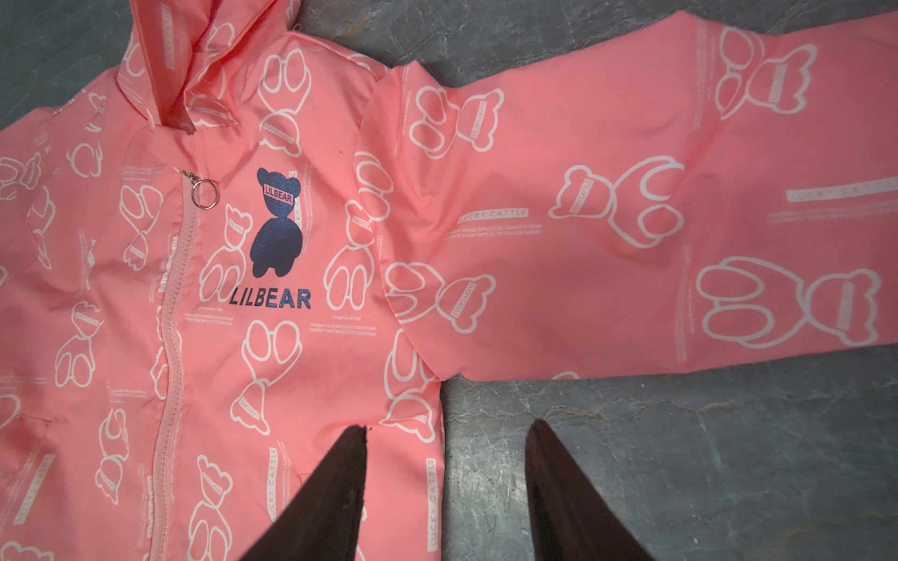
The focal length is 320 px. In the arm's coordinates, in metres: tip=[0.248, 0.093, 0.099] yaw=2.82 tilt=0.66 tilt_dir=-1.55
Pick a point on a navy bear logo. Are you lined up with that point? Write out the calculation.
Navy bear logo: at (276, 250)
Going straight down, the gripper lands at: (484, 393)
Offset right in the picture ≈ -0.139 m
Offset up in the picture ≈ 0.083 m
Picture right, in the arm's axes = (cos(yaw), sin(yaw)) = (cos(2.82), sin(2.82)) = (-0.949, 0.316)
Picture up, in the arm's axes = (-sin(yaw), cos(yaw)) = (-0.316, -0.949)
Move = offset right × picture right + offset up × picture up = -0.139 × (-0.949, 0.316) + 0.083 × (-0.316, -0.949) = (0.106, -0.123) m
Goal = tip + move = (0.248, 0.093) + (0.106, -0.123) = (0.354, -0.030) m
Distance to move = √(0.106² + (-0.123)²) = 0.162 m
Lined up (within 0.02 m)? 0.162 ≥ 0.02, so no
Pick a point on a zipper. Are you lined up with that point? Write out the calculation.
Zipper: at (163, 458)
Going straight down, the gripper lands at: (484, 393)
Offset right in the picture ≈ -0.231 m
Offset up in the picture ≈ -0.054 m
Picture right, in the arm's axes = (cos(yaw), sin(yaw)) = (cos(2.82), sin(2.82)) = (-0.949, 0.316)
Picture up, in the arm's axes = (-sin(yaw), cos(yaw)) = (-0.316, -0.949)
Move = offset right × picture right + offset up × picture up = -0.231 × (-0.949, 0.316) + (-0.054) × (-0.316, -0.949) = (0.236, -0.022) m
Goal = tip + move = (0.248, 0.093) + (0.236, -0.022) = (0.484, 0.071) m
Distance to move = √(0.236² + (-0.022)²) = 0.237 m
Lined up (within 0.02 m)? 0.237 ≥ 0.02, so no
